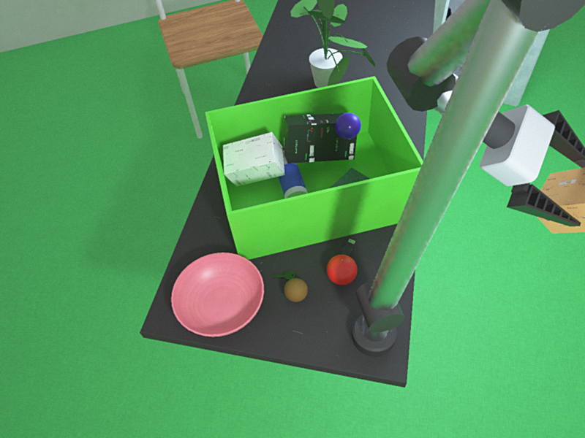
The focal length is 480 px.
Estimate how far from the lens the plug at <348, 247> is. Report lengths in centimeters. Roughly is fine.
104 cm
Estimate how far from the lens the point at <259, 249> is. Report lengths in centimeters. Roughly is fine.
103 cm
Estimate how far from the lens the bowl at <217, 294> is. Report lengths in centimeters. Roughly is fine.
100 cm
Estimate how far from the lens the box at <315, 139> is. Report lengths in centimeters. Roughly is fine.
110 cm
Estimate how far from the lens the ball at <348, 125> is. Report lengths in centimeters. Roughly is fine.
104 cm
